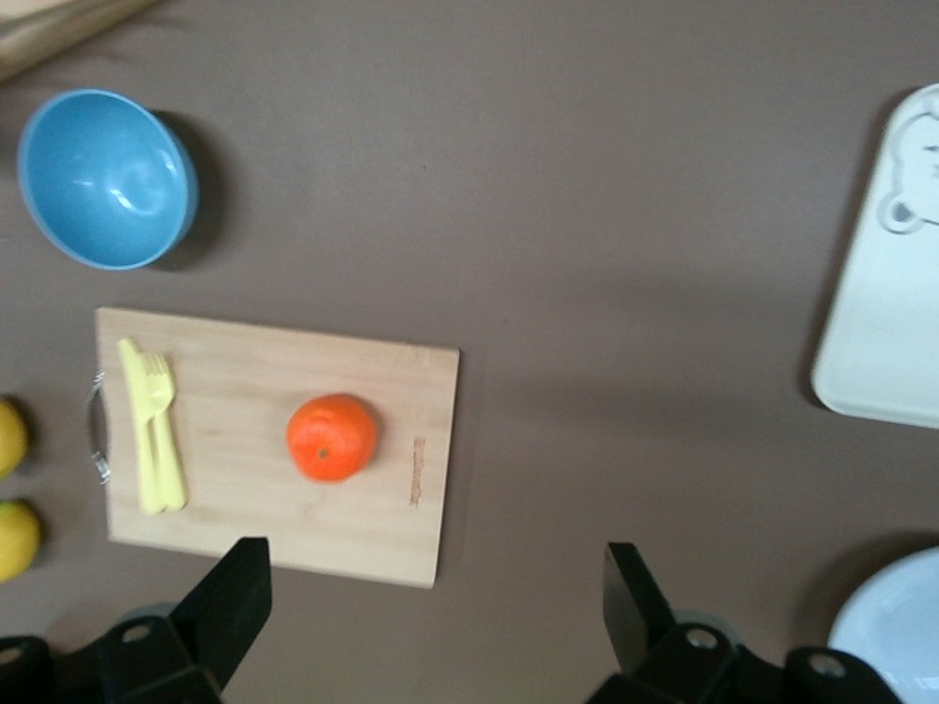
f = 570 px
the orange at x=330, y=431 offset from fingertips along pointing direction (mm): 301
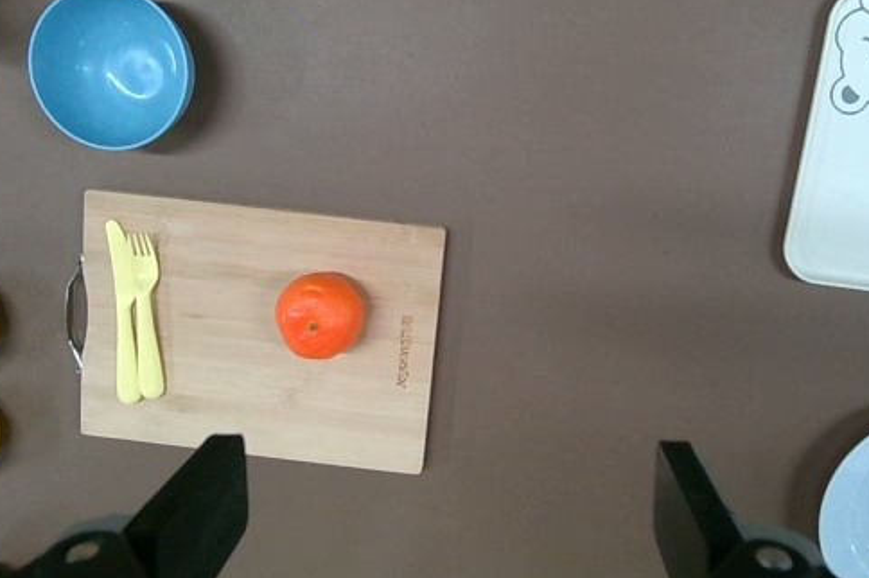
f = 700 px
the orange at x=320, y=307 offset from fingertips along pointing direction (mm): 417
